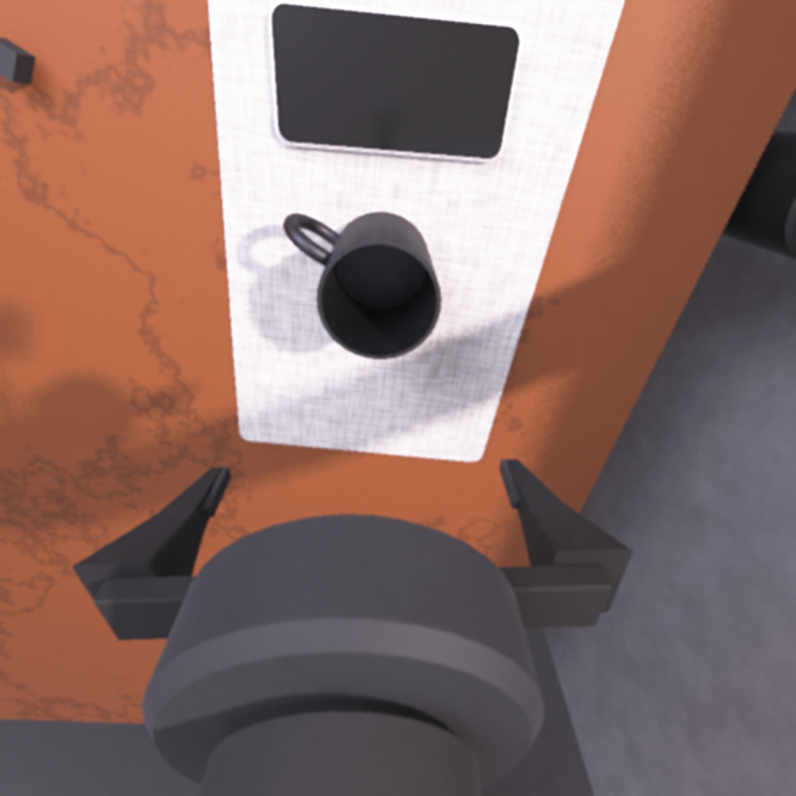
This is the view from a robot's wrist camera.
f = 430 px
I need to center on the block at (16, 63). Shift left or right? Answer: left
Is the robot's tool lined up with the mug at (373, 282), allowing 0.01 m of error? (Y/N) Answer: N
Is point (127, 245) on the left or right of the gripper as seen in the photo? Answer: left
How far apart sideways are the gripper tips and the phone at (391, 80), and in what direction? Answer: 0.011 m to the right
